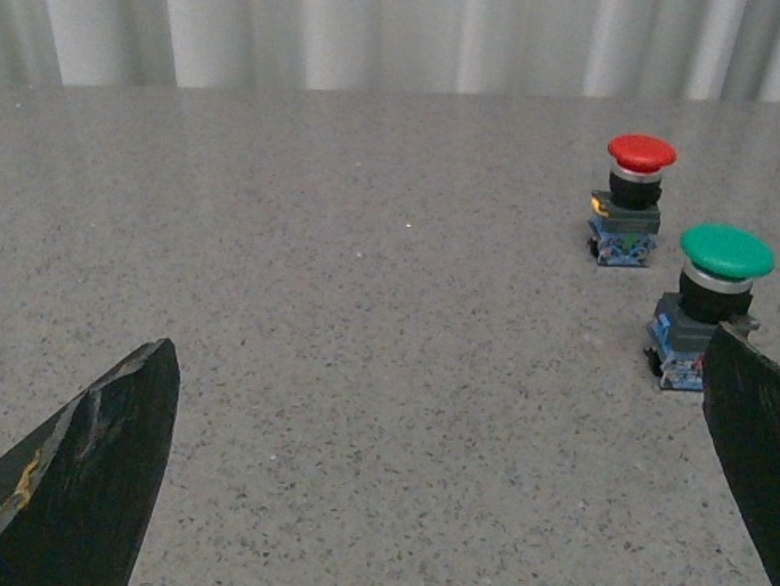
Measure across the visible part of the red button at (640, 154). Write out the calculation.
True span ≈ 3.6 cm
Edge pixels: (611, 154), (675, 154)
Span in pixels = 675 − 611 = 64 px
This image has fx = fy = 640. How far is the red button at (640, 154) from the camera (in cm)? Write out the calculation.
Depth = focal length × true span ÷ span in pixels = 640 × 3.6 ÷ 64 = 36.0 cm
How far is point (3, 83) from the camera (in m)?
0.698
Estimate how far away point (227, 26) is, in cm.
65.8
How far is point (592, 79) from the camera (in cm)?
67.2
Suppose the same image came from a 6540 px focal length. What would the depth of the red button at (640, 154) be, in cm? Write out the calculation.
Depth = focal length × true span ÷ span in pixels = 6540 × 3.6 ÷ 64 = 367.9 cm
